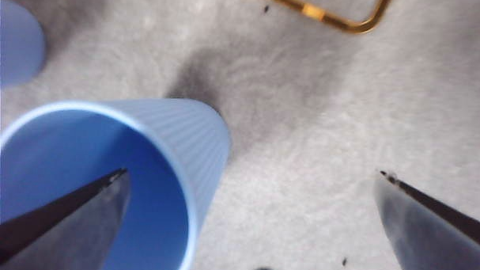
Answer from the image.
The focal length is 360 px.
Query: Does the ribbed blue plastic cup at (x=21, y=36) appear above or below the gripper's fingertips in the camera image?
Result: In the camera image, the ribbed blue plastic cup at (x=21, y=36) is above the gripper's fingertips.
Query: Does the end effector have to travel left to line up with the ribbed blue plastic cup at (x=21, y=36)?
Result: yep
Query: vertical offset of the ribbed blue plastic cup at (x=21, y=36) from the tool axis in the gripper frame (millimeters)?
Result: It's 37 millimeters up in the gripper's frame.
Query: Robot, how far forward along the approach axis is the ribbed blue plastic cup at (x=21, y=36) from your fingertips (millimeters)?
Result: Still 98 millimeters.
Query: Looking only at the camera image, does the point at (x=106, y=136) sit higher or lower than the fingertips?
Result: The point at (x=106, y=136) is higher in the camera image.
